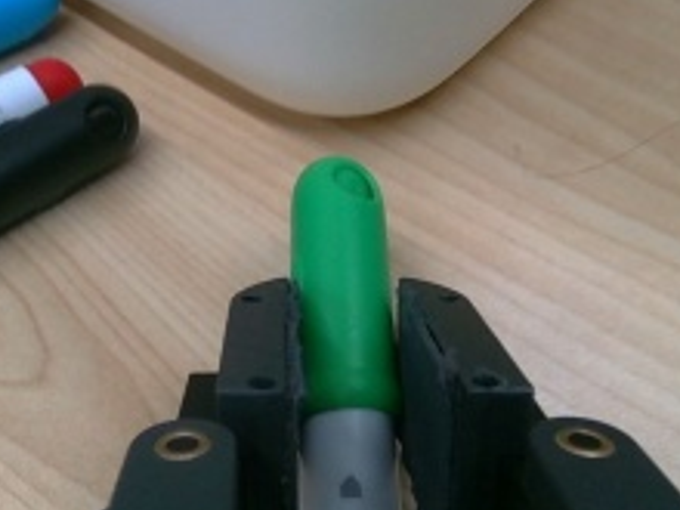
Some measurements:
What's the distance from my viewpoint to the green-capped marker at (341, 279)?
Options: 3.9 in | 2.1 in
3.9 in
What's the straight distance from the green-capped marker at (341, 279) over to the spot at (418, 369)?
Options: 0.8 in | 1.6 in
0.8 in
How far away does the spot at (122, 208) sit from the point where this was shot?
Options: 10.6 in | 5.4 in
5.4 in
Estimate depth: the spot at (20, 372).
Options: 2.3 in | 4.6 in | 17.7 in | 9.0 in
4.6 in
